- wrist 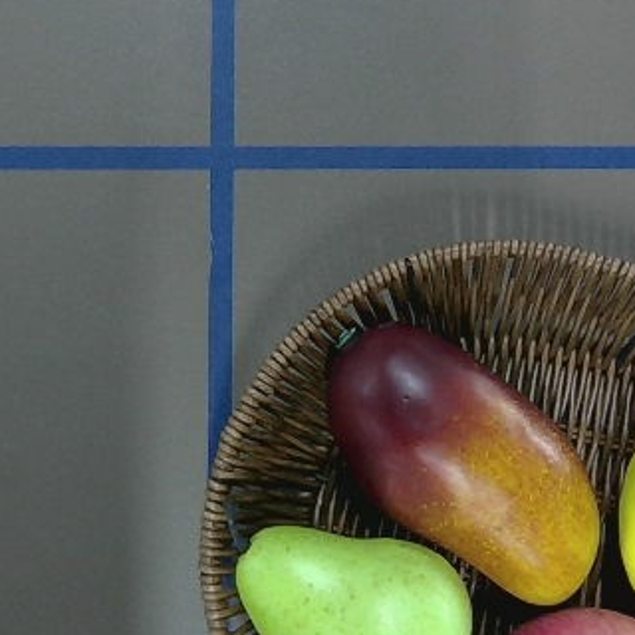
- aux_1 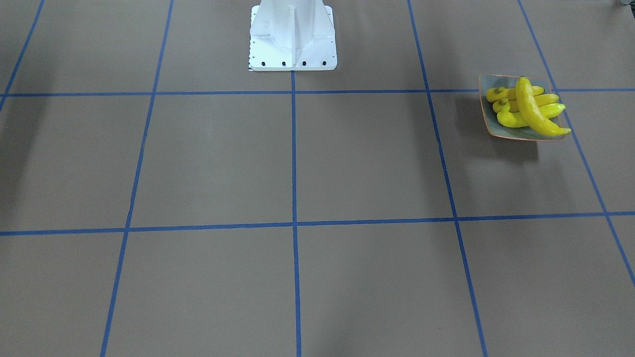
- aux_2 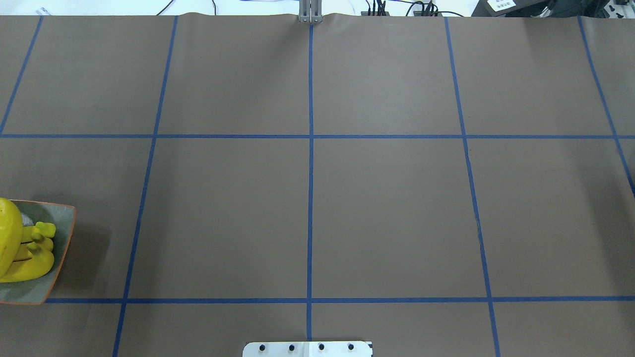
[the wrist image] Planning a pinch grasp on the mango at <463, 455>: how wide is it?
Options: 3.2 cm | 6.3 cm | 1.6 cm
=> 6.3 cm
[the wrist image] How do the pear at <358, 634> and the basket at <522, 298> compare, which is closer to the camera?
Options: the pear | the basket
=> the pear
